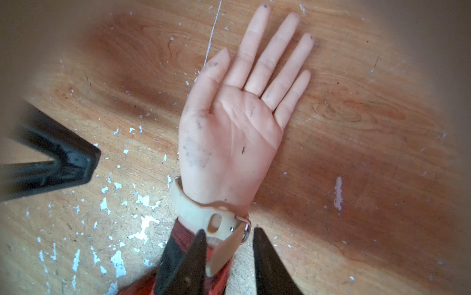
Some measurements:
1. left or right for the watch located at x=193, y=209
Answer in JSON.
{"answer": "left"}
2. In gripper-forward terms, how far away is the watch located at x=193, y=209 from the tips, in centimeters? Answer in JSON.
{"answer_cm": 2.6}
